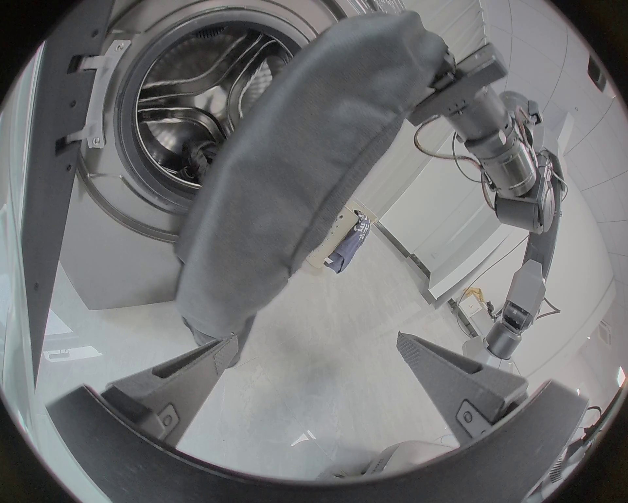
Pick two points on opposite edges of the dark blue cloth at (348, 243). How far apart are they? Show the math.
Physical size ≈ 26.7 cm
Endpoints: (333, 270), (365, 216)
Apparent size = √((365 − 333)² + (270 − 216)²) = 63 px
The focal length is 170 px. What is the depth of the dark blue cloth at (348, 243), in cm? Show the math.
Depth = focal length × physical size ÷ apparent size = 170 × 26.7 ÷ 63 = 72.0 cm
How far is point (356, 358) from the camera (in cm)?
59.8
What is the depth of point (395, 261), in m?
1.879
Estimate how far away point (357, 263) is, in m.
1.235
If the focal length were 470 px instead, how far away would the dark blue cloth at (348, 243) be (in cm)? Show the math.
Depth = focal length × physical size ÷ apparent size = 470 × 26.7 ÷ 63 = 199.2 cm
